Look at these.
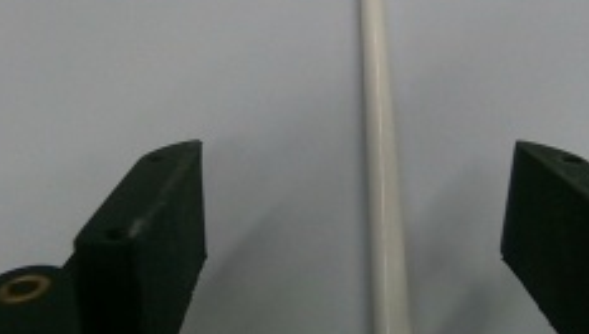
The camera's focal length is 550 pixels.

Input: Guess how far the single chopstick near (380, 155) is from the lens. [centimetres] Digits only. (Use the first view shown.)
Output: 12.7
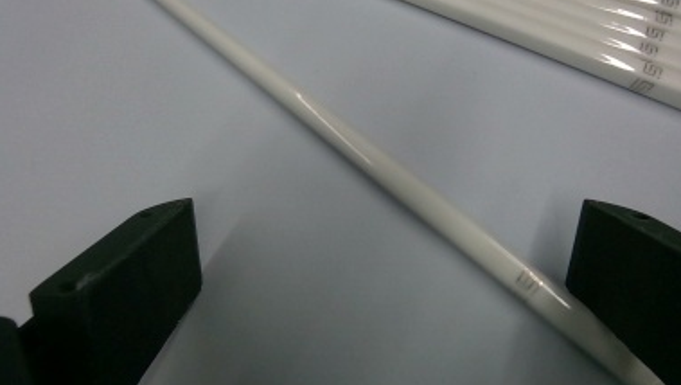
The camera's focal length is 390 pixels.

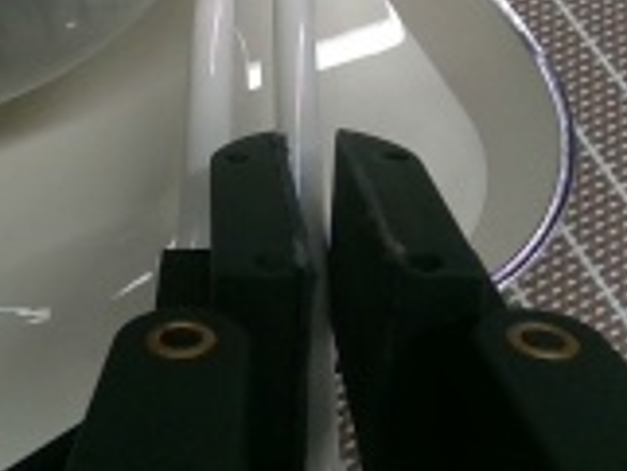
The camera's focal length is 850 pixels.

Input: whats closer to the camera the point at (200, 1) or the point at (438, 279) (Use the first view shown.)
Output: point at (438, 279)
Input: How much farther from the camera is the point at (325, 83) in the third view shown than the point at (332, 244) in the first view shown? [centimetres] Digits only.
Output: 3.0
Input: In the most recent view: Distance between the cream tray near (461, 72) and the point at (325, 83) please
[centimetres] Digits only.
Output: 2.4
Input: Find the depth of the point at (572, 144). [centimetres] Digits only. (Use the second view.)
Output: 11.2
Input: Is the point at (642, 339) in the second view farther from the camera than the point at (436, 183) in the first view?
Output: No
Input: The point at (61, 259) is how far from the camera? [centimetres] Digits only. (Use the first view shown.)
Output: 11.7
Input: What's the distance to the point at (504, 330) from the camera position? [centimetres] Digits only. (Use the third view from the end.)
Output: 11.1
